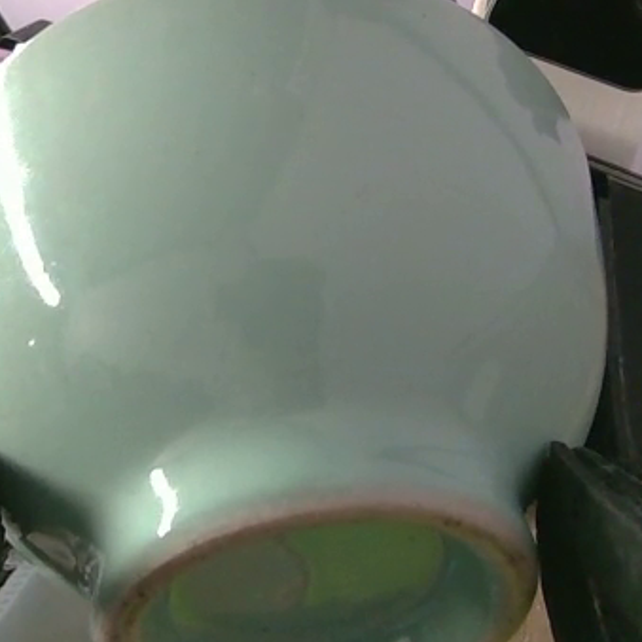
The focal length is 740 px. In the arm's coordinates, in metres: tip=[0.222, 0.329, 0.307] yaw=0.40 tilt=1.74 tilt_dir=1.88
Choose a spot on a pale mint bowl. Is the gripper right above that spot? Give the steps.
Pale mint bowl: at (262, 243)
Spot straight below the gripper: (270, 490)
Offset right in the picture ≈ 0.016 m
Offset up in the picture ≈ -0.004 m
Picture right, in the arm's axes = (cos(yaw), sin(yaw)) = (cos(0.40), sin(0.40)) = (0.921, 0.389)
Picture up, in the arm's axes = (-sin(yaw), cos(yaw)) = (-0.389, 0.921)
Move = offset right * picture right + offset up * picture up = 0.016 * (0.921, 0.389) + (-0.004) * (-0.389, 0.921) = (0.016, 0.003) m
Goal = tip + move = (0.222, 0.329) + (0.016, 0.003) = (0.238, 0.332) m
Distance to move = sqrt(0.016^2 + 0.003^2) = 0.016 m
Lined up (within 0.02 m)? 0.016 < 0.02, so yes
